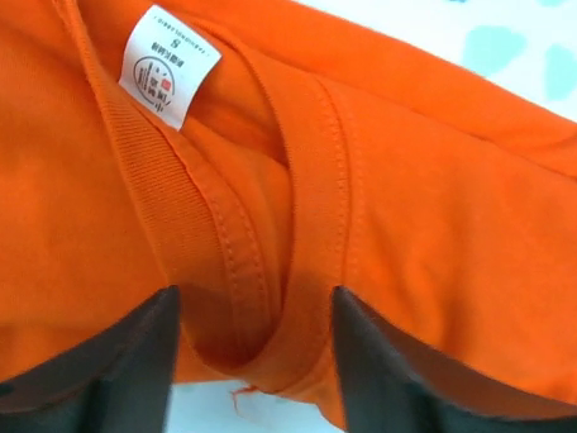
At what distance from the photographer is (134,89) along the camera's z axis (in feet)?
0.53

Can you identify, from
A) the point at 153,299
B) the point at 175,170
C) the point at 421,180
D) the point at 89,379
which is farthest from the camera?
the point at 421,180

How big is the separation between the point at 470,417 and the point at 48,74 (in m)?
0.15

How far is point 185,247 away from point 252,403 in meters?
0.07

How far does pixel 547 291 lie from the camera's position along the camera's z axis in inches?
7.37

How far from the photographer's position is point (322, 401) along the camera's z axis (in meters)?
0.18

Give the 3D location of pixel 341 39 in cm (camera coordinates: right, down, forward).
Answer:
(1.7, -5.9, 17.1)

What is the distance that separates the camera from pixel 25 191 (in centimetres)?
15.7

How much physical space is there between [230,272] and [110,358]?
0.249 feet

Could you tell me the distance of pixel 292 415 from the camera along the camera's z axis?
0.19 meters

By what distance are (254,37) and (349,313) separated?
100 mm

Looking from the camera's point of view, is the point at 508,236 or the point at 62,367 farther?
the point at 508,236

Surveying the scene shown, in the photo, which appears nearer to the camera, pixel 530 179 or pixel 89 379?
pixel 89 379

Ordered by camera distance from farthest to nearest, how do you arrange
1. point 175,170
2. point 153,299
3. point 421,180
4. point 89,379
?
point 421,180, point 175,170, point 153,299, point 89,379

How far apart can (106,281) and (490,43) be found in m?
0.16

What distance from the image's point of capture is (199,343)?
0.17 m

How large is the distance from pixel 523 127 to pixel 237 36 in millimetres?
106

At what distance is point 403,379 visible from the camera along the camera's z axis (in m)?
0.08

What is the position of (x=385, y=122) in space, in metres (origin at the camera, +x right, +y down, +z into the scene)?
(0.033, -0.032, 0.176)

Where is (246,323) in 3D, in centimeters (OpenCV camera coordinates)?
(-1.5, 3.7, 17.0)

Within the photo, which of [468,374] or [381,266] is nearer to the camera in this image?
[468,374]

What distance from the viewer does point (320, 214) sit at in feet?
0.56

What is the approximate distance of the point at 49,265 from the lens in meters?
0.16
